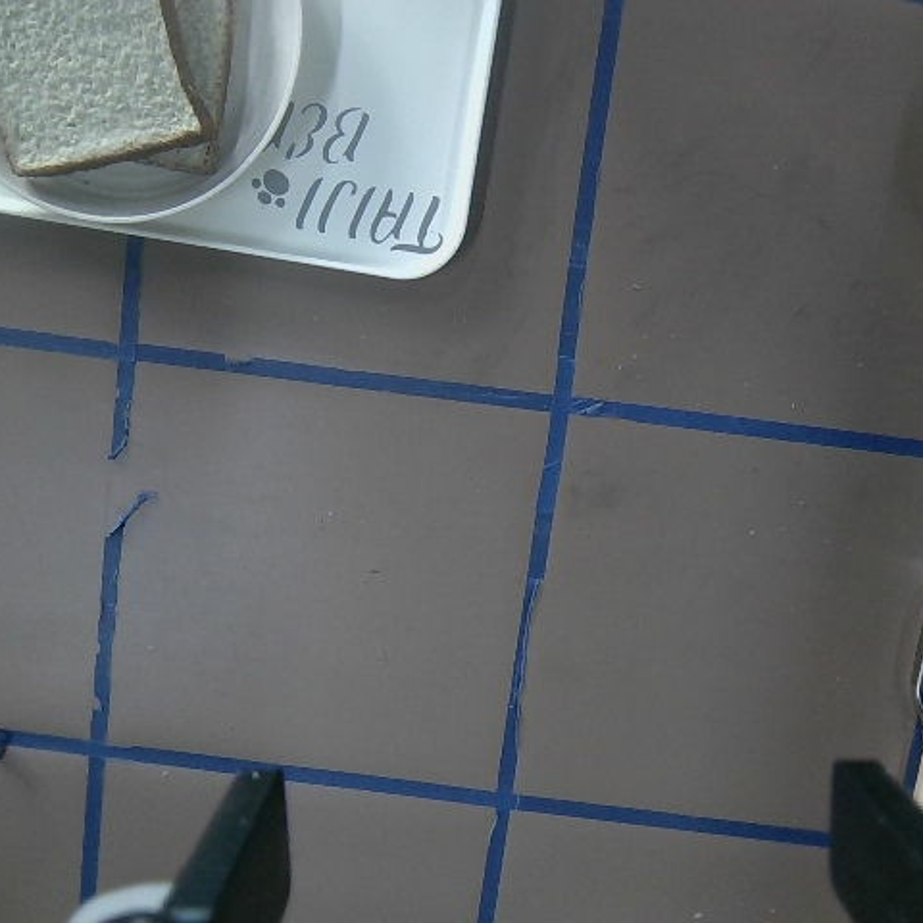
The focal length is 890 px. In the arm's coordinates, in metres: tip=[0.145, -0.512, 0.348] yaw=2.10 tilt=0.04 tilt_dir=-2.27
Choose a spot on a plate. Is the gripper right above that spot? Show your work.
Plate: pixel (118, 193)
Going straight down, the gripper lands at: (518, 518)
Gap right in the picture ~ -0.215 m
Gap up in the picture ~ 0.185 m
Picture right, in the arm's axes = (cos(yaw), sin(yaw)) = (cos(2.10), sin(2.10)) = (-0.505, 0.863)
Picture up, in the arm's axes = (-sin(yaw), cos(yaw)) = (-0.863, -0.505)
Move = gap right * picture right + gap up * picture up = -0.215 * (-0.505, 0.863) + 0.185 * (-0.863, -0.505) = (-0.051, -0.279) m
Goal = tip + move = (0.145, -0.512) + (-0.051, -0.279) = (0.094, -0.791) m
Length of the move = sqrt((-0.051)**2 + (-0.279)**2) = 0.284 m
Lined up (within 0.02 m)? 0.284 >= 0.02, so no
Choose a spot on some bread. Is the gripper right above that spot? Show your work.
Bread: pixel (87, 85)
Going straight down, the gripper lands at: (518, 518)
Gap right in the picture ~ -0.213 m
Gap up in the picture ~ 0.230 m
Picture right, in the arm's axes = (cos(yaw), sin(yaw)) = (cos(2.10), sin(2.10)) = (-0.505, 0.863)
Picture up, in the arm's axes = (-sin(yaw), cos(yaw)) = (-0.863, -0.505)
Move = gap right * picture right + gap up * picture up = -0.213 * (-0.505, 0.863) + 0.230 * (-0.863, -0.505) = (-0.091, -0.300) m
Goal = tip + move = (0.145, -0.512) + (-0.091, -0.300) = (0.054, -0.812) m
Length of the move = sqrt((-0.091)**2 + (-0.300)**2) = 0.313 m
Lined up (within 0.02 m)? 0.313 >= 0.02, so no
